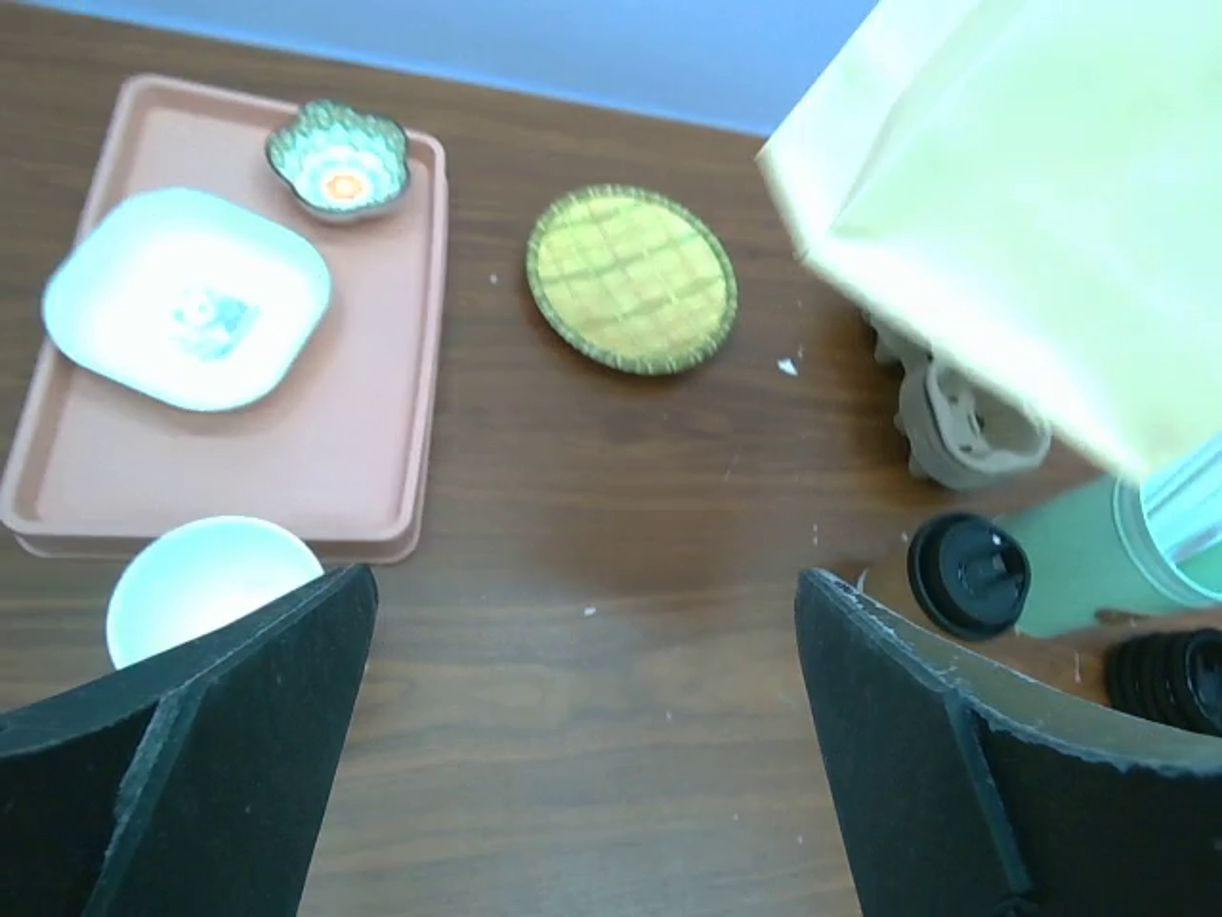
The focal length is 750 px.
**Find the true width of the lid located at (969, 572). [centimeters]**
8.3 cm

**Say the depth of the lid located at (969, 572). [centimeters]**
49.2 cm

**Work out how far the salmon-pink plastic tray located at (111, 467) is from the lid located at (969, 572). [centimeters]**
54.7 cm

